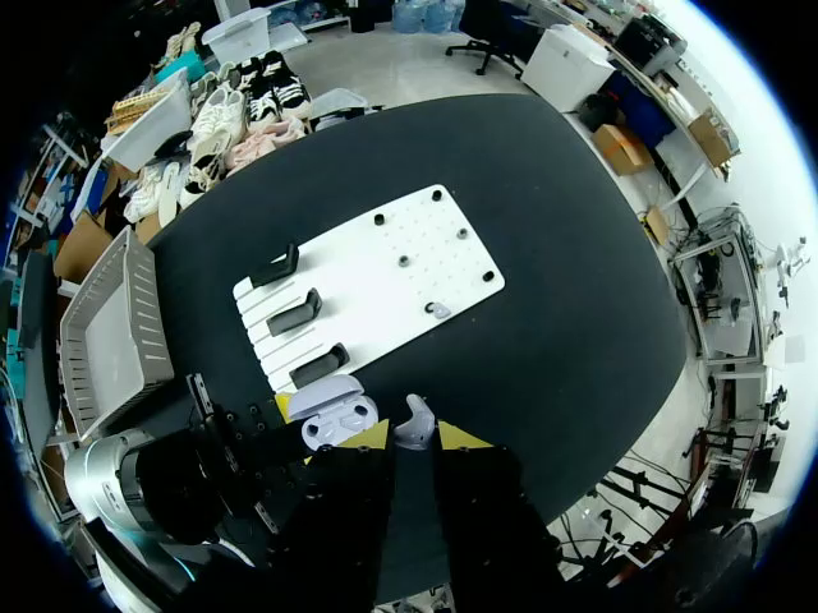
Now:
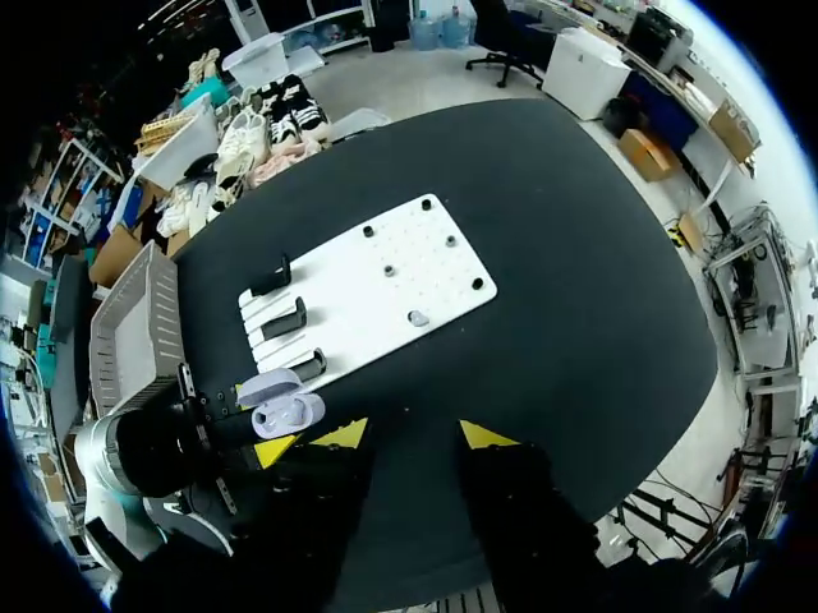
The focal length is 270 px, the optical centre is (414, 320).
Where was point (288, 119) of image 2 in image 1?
[269, 96]
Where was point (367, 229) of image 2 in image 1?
[378, 217]
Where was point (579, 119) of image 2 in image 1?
[559, 113]
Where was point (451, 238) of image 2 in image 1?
[463, 230]
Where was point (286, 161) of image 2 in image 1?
[268, 140]
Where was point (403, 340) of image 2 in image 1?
[419, 331]
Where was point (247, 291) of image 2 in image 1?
[244, 282]
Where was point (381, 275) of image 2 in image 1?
[395, 265]
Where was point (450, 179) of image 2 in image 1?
[456, 171]
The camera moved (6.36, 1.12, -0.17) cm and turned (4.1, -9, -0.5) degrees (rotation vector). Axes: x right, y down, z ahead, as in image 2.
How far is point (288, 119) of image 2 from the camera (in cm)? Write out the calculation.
Same point in image 1: (269, 96)
Lens distortion: too large to triangulate
Depth ≈ 62.3 cm
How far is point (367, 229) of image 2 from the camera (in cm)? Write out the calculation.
Same point in image 1: (378, 217)
Lens distortion: small
With the camera's turn undone = (378, 217) rotated by (-4.1, 9, 0.5) degrees = (422, 239)
Shift in x = 422 - 367 = 55 px
Pixels from centre = 422 - 414 = 8 px
Depth = (focal length × move right - pixels from centre × move ahead) / shift = (270 × 6.36 - 8 × (-0.17)) / 55 = (1717.2 - (-1.36)) / 55 = 1718.56 / 55 = 31.2 cm
